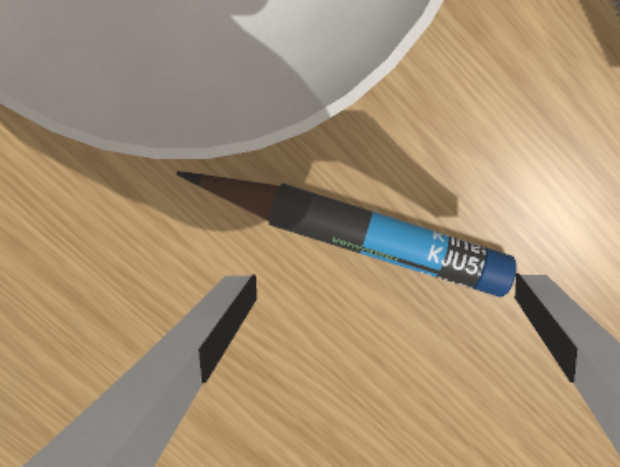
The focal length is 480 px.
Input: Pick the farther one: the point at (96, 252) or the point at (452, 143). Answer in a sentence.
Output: Given the point at (96, 252) and the point at (452, 143), the farther one from the lens is the point at (96, 252).
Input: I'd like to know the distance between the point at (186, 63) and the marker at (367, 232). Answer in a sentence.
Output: The segment joining the point at (186, 63) and the marker at (367, 232) has a length of 7.9 centimetres.
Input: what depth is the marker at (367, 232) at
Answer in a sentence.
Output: From where the picture was taken, the marker at (367, 232) is about 15.7 centimetres away.
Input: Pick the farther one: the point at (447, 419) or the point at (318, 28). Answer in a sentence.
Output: Between the point at (447, 419) and the point at (318, 28), the one lying at greater depth is the point at (447, 419).
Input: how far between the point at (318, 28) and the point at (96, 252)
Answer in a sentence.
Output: The actual distance between the point at (318, 28) and the point at (96, 252) is close to 11.4 centimetres.
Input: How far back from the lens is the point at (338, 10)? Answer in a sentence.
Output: The camera sees the point at (338, 10) at a depth of 14.4 centimetres.
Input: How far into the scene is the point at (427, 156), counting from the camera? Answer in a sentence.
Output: By my estimate, the point at (427, 156) is 16.2 centimetres from the camera.
